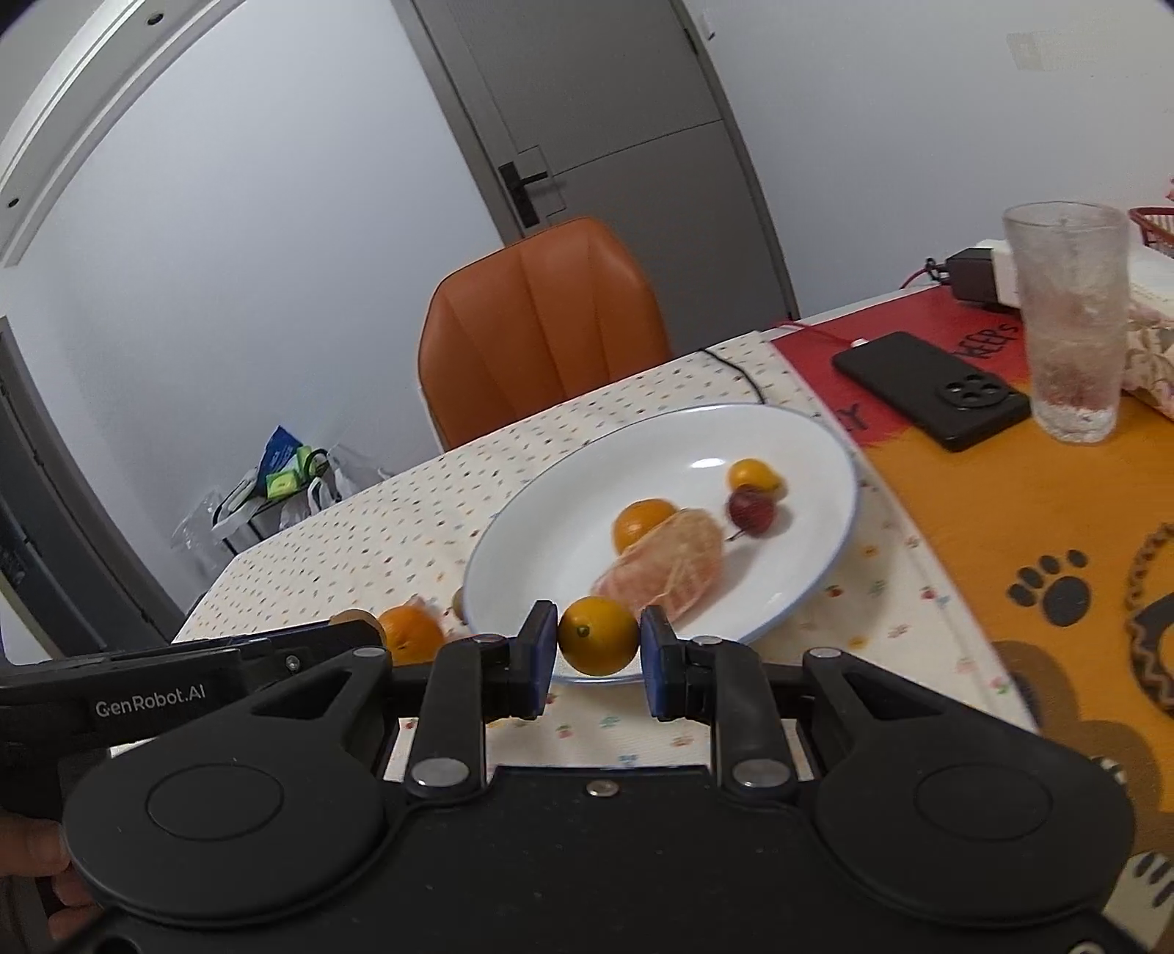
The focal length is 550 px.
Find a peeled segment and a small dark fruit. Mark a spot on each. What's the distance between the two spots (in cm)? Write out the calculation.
Peeled segment: at (670, 568), depth ~ 24.6 cm
Small dark fruit: at (752, 508), depth ~ 26.7 cm
Offset across the image ~ 5.1 cm
Depth offset = 26.7 - 24.6 = 2.1 cm
Total distance = sqrt(offset across the image**2 + depth offset**2) = sqrt(5.1**2 + 2.1**2) = 5.5 cm
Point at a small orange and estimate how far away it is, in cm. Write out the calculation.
Position in the image: (637, 518)
Edge pixels: (612, 539), (664, 500)
Apparent span = sqrt((664 - 612)**2 + (539 - 500)**2) = 65 px
Physical span ~ 3.3 cm
Depth = focal length * physical span / apparent span = 550 * 3.3 / 65 = 27.9 cm
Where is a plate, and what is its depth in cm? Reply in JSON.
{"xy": [548, 544], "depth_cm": 33.0}
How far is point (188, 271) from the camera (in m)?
1.636
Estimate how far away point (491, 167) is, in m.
1.591
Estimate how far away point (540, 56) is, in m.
1.400
